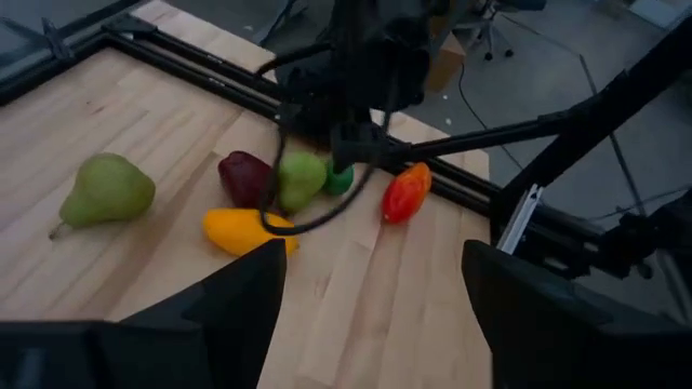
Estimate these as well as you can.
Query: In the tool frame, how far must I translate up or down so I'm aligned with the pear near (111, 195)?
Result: Down by 68 mm
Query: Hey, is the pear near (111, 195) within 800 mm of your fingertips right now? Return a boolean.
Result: True
